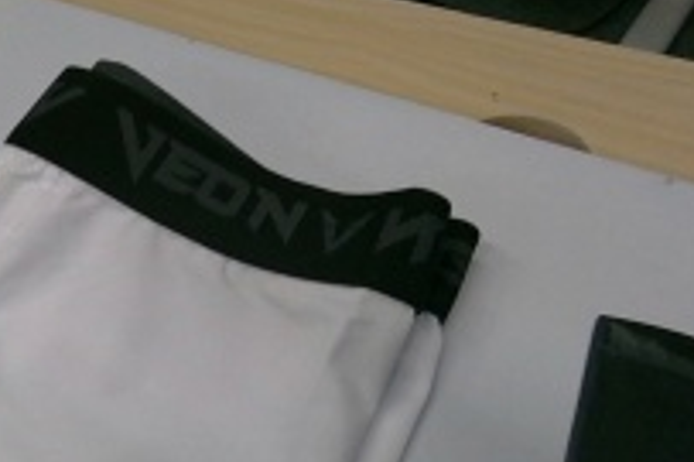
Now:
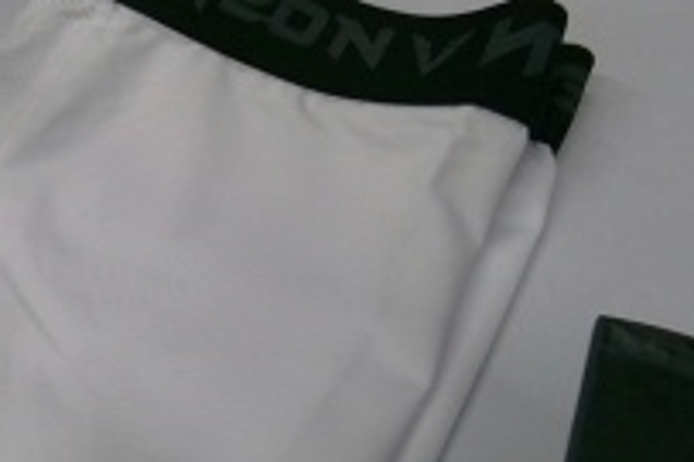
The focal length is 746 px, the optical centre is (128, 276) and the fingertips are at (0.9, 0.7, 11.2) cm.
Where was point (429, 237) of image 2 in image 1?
[327, 407]
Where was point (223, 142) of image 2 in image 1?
[155, 300]
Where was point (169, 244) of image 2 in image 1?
[104, 399]
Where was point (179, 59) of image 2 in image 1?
[117, 224]
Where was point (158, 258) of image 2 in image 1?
[94, 411]
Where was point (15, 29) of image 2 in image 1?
out of view
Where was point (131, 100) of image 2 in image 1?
[74, 259]
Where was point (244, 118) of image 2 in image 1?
[173, 281]
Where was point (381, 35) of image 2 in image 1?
[295, 209]
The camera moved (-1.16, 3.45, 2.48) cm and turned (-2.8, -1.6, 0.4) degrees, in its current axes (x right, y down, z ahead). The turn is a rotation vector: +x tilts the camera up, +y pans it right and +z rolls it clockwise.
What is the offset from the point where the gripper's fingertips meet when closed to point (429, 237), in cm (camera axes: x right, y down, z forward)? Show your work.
In image 1: (327, 407)
Lens distortion: small
With the camera's turn undone = (327, 407) rotated by (2.8, 1.6, -0.4) degrees = (349, 369)
Disparity in y = 369 - 237 = 132 px
Pixels from centre = 369 - 276 = 93 px
Depth = (focal length · move down - pixels from centre · move ahead) / disparity = (746 · 3.45 - 93 · 2.48) / 132 = (2573.7 - 230.64) / 132 = 2343.06 / 132 = 17.8 cm
Right of the camera = (x - centre x) · depth / focal length = (429 - 128) · 17.8 / 746 = 7.2 cm
Down from the camera = (y - centre y) · depth / focal length = (237 - 276) · 17.8 / 746 = -0.9 cm
Offset = (right, down, depth) - fingertips = (7.2, -0.9, 17.8) - (0.9, 0.7, 11.2) = (6.3, -1.6, 6.6) cm
Between the fingers? no
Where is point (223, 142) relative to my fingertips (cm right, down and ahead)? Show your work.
In image 1: (155, 300)
Lens distortion: small
With the camera's turn undone = (155, 300) rotated by (2.8, 1.6, -0.4) degrees = (176, 263)
Disparity in y = 263 - 142 = 121 px
Pixels from centre = 263 - 276 = -13 px
Depth = (focal length · move down - pixels from centre · move ahead) / disparity = (746 · 3.45 - (-13) · 2.48) / 121 = (2573.7 - (-32.24)) / 121 = 2605.94 / 121 = 21.5 cm
Right of the camera = (x - centre x) · depth / focal length = (223 - 128) · 21.5 / 746 = 2.7 cm
Down from the camera = (y - centre y) · depth / focal length = (142 - 276) · 21.5 / 746 = -3.9 cm
Offset = (right, down, depth) - fingertips = (2.7, -3.9, 21.5) - (0.9, 0.7, 11.2) = (1.8, -4.6, 10.3) cm
Between the fingers? no
